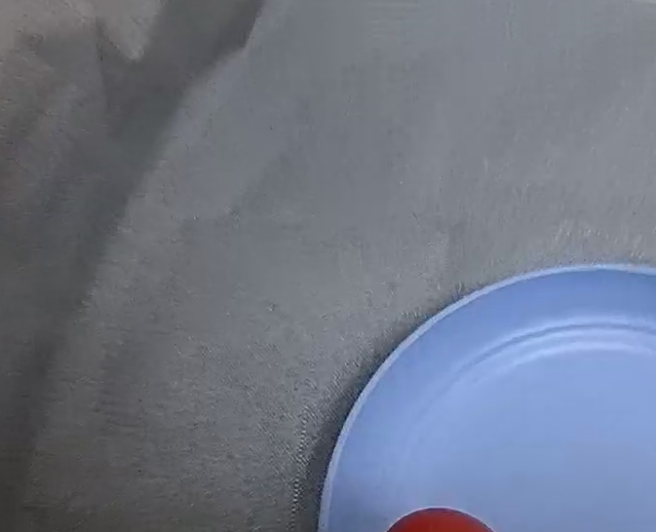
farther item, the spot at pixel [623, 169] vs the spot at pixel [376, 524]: spot at pixel [623, 169]
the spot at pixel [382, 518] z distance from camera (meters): 0.214
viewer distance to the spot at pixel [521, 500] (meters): 0.218
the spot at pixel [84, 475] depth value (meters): 0.227
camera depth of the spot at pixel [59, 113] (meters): 0.216
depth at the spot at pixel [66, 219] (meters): 0.235
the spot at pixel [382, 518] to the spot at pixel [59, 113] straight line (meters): 0.163
